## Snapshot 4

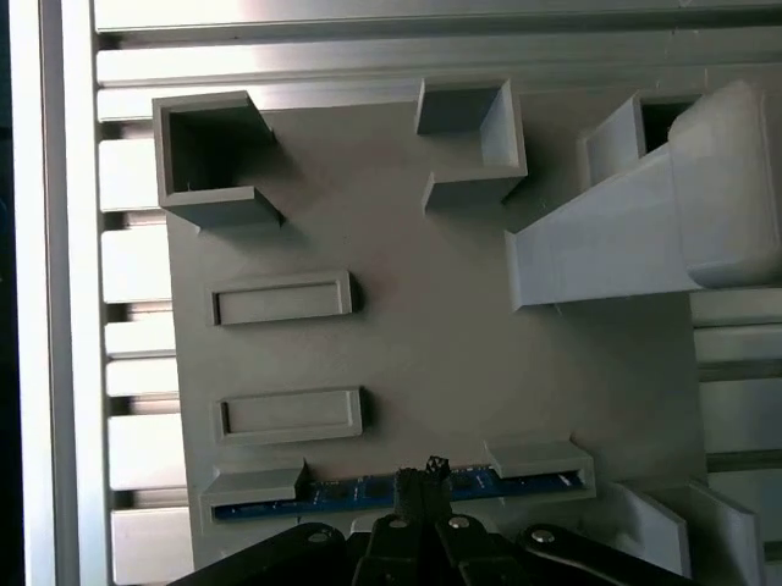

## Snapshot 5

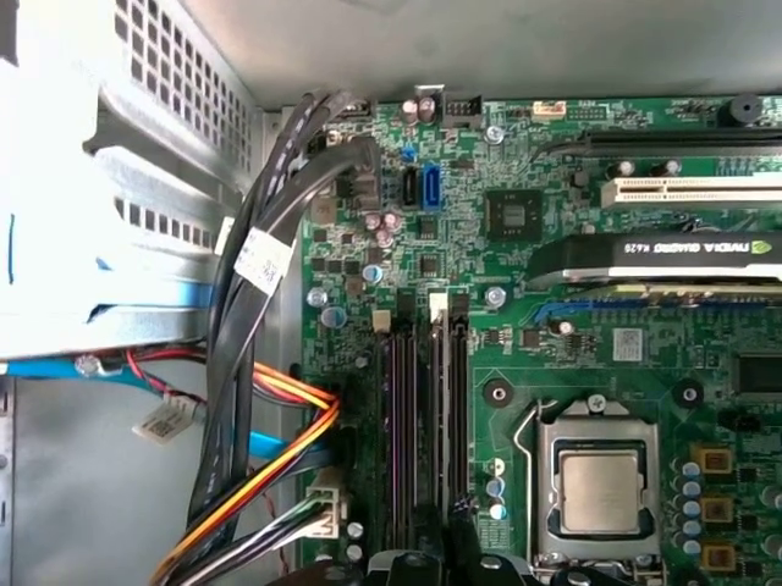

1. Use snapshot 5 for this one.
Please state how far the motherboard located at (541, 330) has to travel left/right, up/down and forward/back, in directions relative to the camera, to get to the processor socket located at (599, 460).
Right 2.1 cm, down 5.0 cm, back 0.6 cm.
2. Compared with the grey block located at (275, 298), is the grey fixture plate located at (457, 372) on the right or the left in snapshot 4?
Right.
